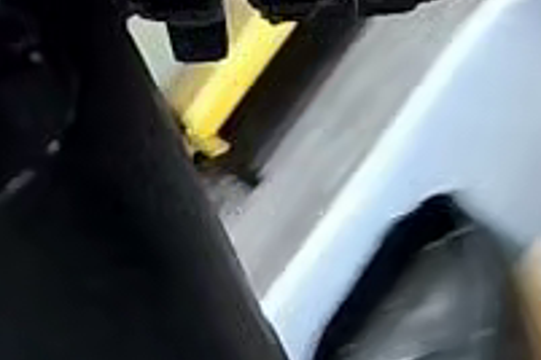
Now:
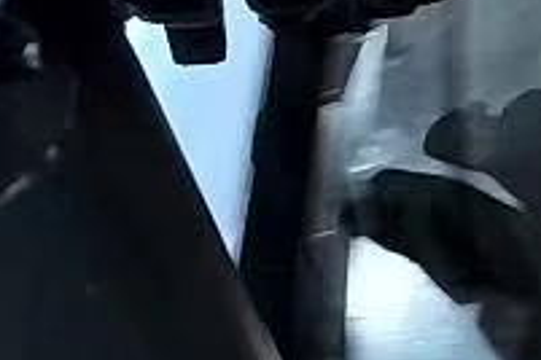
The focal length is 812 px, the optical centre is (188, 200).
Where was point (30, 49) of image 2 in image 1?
on the gripper
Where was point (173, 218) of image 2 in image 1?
on the gripper
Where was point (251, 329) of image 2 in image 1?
on the gripper
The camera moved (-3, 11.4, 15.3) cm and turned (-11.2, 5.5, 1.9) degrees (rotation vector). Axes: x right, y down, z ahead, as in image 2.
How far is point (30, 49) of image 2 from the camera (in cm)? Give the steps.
Same point in image 1: it moves with the camera, so can't triangulate
Estimated depth ≈ 5.4 cm
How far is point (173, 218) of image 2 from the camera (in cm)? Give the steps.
Same point in image 1: it moves with the camera, so can't triangulate
Estimated depth ≈ 6.2 cm
